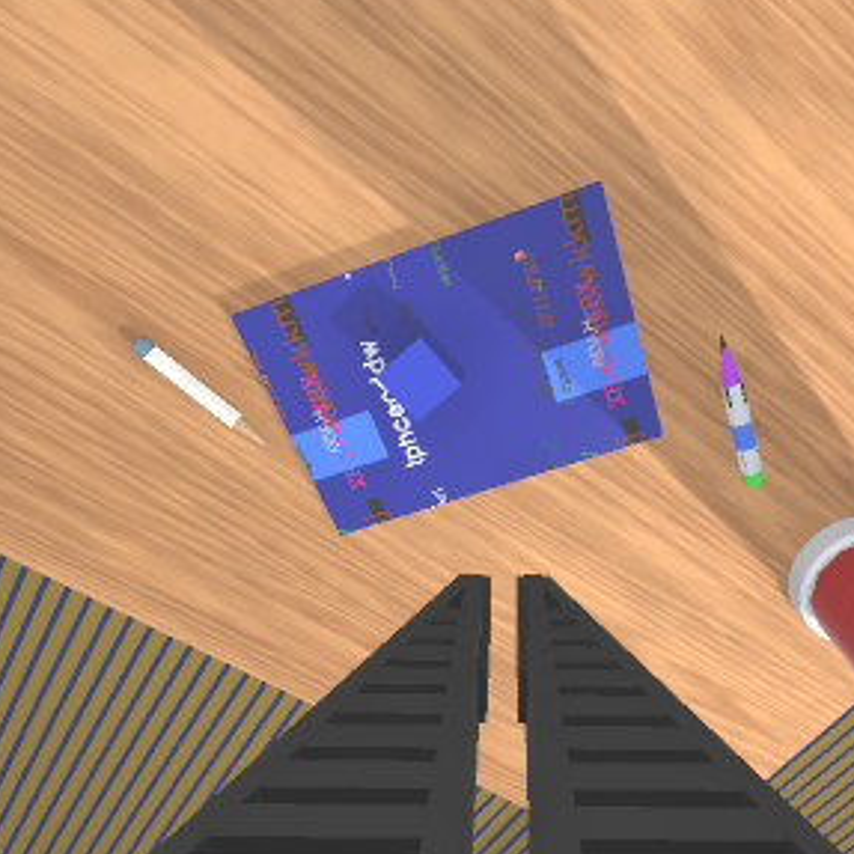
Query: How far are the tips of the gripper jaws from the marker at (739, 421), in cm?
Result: 26.9 centimetres
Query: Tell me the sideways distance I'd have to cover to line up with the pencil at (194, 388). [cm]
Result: 17.7 centimetres left
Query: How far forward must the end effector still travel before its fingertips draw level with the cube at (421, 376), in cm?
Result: 19.8 centimetres
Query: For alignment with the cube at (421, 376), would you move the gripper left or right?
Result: left
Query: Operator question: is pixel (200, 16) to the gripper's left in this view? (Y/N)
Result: Y
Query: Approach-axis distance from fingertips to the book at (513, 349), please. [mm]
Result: 230 millimetres
